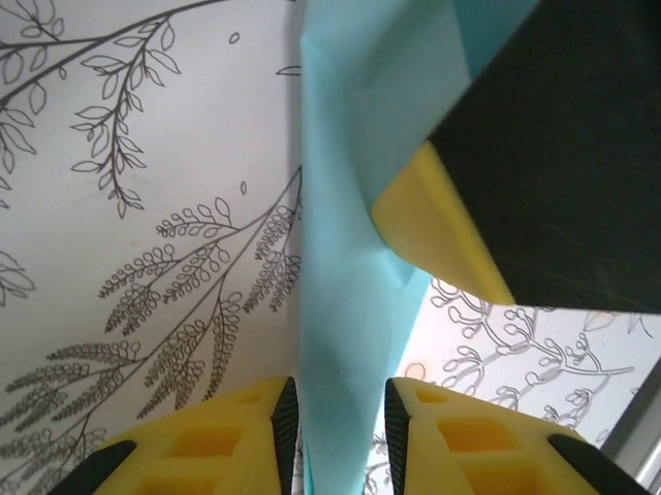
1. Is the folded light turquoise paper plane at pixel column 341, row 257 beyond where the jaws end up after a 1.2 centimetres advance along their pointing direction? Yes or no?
Yes
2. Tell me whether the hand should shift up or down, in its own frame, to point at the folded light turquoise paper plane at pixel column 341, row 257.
Up
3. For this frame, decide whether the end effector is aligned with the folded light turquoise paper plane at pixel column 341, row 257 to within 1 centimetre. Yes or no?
No
